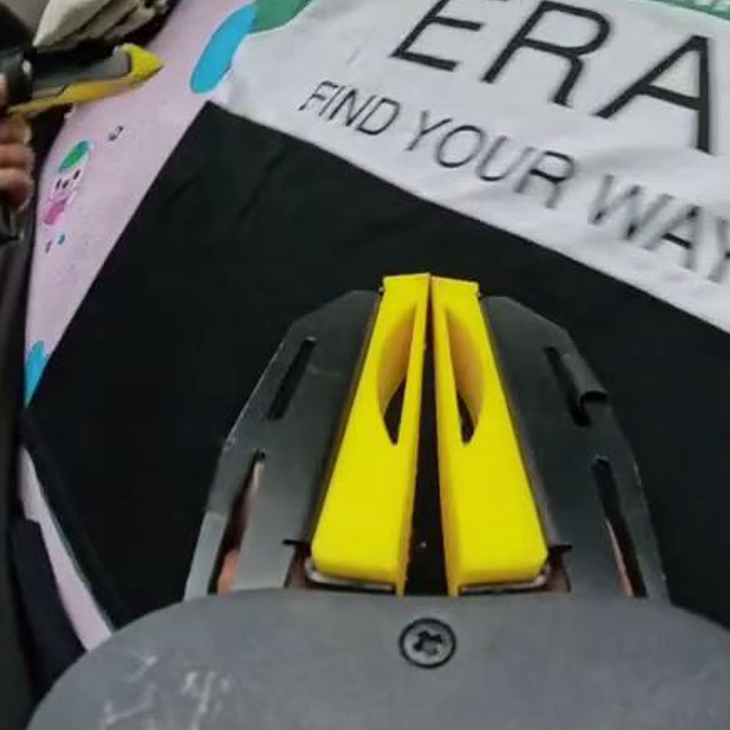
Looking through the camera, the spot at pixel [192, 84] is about 44.5 cm away.
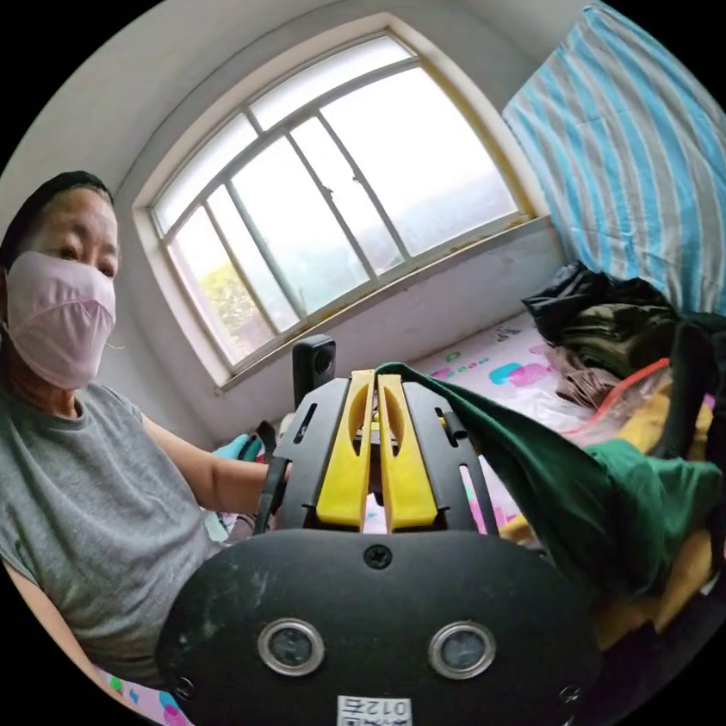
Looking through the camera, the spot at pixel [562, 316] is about 67.8 cm away.
